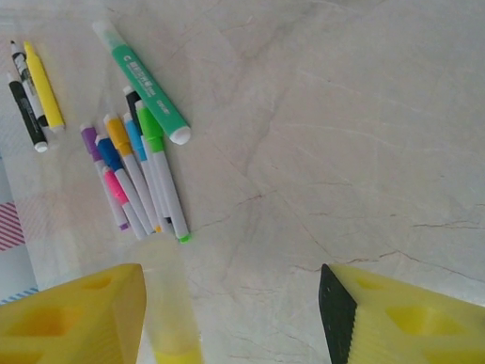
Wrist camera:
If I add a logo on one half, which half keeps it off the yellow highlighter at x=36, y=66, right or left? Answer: right
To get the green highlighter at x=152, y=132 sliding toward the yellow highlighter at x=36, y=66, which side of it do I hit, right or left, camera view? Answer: right
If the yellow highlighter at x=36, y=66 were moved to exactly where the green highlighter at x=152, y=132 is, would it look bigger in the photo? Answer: yes
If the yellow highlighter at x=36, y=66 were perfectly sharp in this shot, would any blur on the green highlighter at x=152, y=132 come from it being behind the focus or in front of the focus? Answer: in front of the focus
